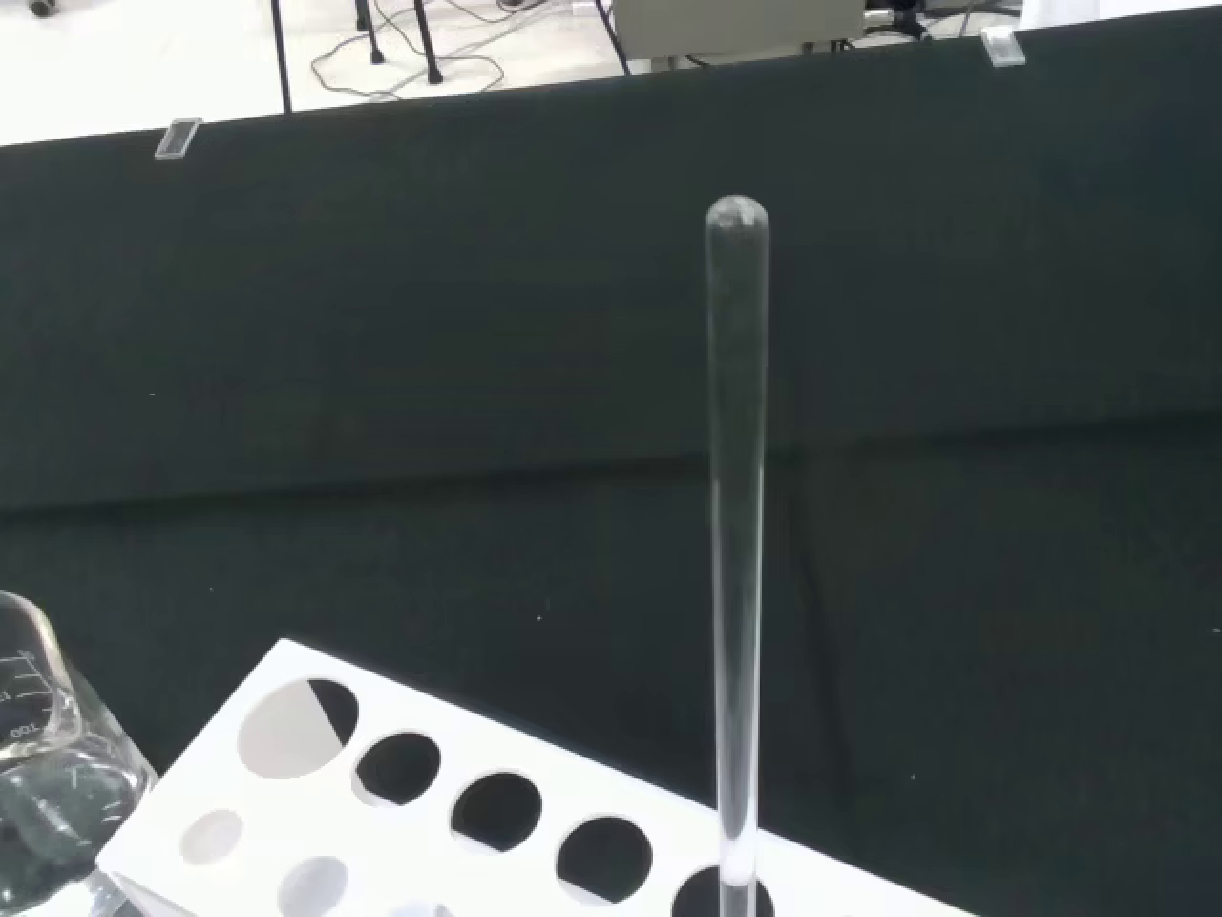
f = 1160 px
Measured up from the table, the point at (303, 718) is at 7 centimetres.
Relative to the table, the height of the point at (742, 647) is 17 centimetres.
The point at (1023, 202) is 0 centimetres above the table.
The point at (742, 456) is 21 centimetres above the table.
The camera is 33 centimetres above the table.
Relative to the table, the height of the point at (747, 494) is 20 centimetres.
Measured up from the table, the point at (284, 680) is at 9 centimetres.
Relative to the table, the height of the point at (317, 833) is 9 centimetres.
